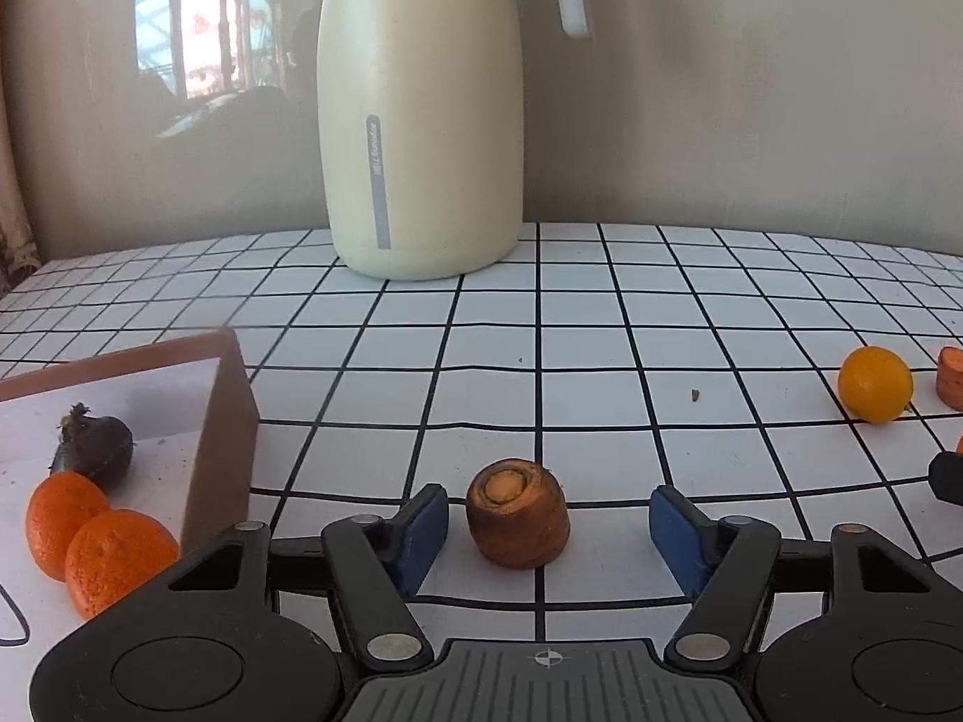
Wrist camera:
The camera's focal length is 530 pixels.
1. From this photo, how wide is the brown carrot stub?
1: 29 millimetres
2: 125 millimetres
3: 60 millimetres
1: 29 millimetres
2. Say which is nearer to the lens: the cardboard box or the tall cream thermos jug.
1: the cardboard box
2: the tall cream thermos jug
1: the cardboard box
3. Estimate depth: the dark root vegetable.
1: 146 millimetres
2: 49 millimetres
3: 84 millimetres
1: 146 millimetres
